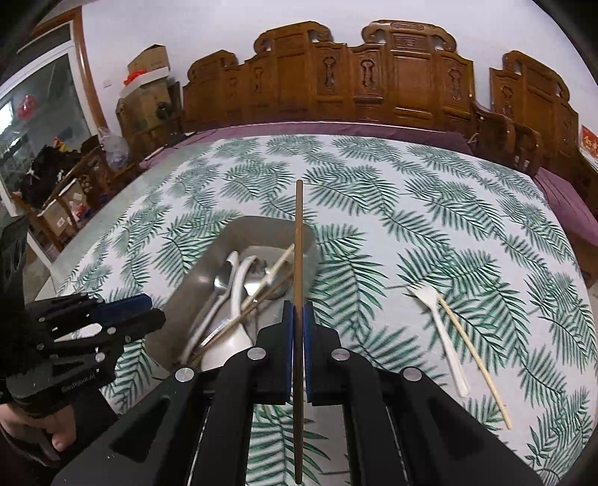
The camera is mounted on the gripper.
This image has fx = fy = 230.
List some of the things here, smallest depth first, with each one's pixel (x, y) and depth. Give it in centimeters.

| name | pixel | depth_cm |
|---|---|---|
| white plastic fork | [427, 295] | 21.3 |
| silver metal spoon | [222, 280] | 27.1 |
| silver metal spoon | [257, 271] | 28.0 |
| gray metal tray | [266, 238] | 31.2 |
| carved wooden sofa | [403, 73] | 84.3 |
| cardboard box | [136, 108] | 127.2 |

